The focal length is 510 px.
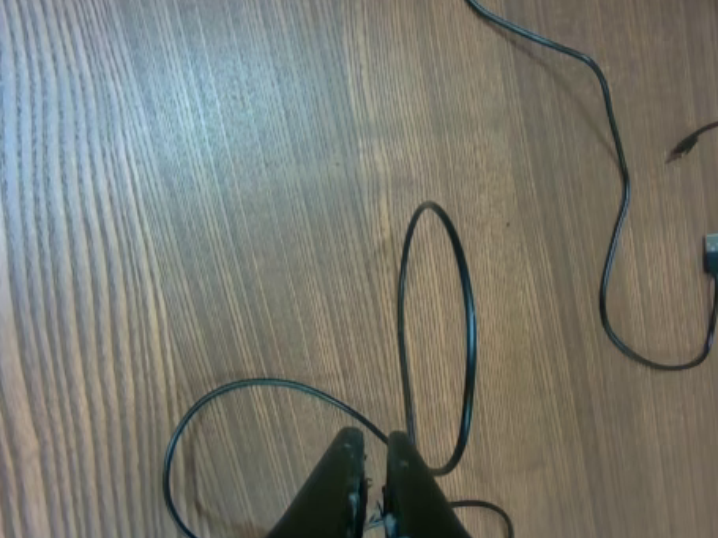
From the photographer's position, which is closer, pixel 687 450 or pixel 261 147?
pixel 261 147

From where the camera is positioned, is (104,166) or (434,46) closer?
(104,166)

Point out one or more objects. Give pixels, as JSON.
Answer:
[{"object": "looped strands", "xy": [434, 308]}]

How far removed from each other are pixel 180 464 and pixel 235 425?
0.036 metres

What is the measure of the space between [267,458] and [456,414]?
4.76 inches

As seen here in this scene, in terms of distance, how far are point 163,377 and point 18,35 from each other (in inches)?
7.19

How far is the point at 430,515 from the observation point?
0.062 meters

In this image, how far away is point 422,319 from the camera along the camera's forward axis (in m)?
0.316

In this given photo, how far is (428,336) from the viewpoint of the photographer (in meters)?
0.318

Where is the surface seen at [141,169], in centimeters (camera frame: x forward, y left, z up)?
(26.9, 11.2, 5.1)

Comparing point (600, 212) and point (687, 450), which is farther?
point (687, 450)

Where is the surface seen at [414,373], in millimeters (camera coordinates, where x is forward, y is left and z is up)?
(316, -35, -65)

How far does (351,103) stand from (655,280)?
0.252 meters

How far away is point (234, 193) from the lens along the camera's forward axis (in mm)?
282

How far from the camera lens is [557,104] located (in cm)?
33.2

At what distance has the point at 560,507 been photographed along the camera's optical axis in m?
0.353

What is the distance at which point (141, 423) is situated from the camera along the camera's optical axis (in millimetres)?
277

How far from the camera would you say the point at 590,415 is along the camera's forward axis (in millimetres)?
355
